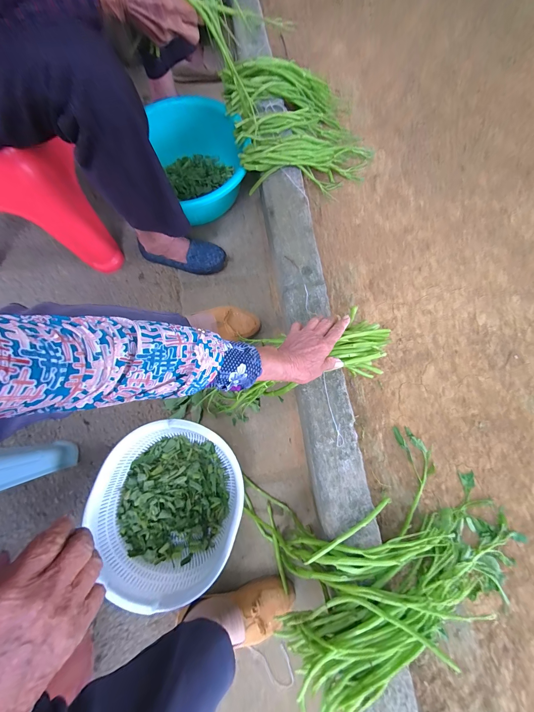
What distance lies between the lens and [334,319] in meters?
0.48

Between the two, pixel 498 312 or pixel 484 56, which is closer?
pixel 498 312

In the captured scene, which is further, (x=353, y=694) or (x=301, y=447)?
(x=301, y=447)

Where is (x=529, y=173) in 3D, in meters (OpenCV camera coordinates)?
(0.697, -0.485, 0.751)

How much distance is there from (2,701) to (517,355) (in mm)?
859

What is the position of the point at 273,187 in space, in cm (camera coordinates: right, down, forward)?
(1.5, -39.0, 65.4)

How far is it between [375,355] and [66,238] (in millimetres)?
723

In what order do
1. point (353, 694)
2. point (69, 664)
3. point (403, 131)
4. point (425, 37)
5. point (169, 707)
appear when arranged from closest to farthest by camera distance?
point (169, 707), point (353, 694), point (69, 664), point (403, 131), point (425, 37)

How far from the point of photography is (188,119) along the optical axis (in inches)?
30.10

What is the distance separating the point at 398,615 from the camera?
417mm

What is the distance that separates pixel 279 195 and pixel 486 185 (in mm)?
562

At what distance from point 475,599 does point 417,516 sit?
160 millimetres

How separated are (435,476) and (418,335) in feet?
0.97

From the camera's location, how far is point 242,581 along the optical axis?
0.59m

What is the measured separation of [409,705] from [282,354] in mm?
542

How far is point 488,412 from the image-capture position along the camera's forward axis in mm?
588

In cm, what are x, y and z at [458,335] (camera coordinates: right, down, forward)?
(43.0, -4.7, 63.4)

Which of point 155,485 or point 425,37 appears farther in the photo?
point 425,37

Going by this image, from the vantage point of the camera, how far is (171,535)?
1.961 ft

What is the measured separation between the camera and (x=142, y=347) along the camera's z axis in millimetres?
267

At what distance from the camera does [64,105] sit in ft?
1.15

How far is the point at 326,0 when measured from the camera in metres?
0.99

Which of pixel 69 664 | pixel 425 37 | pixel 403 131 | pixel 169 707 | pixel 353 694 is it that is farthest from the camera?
pixel 425 37
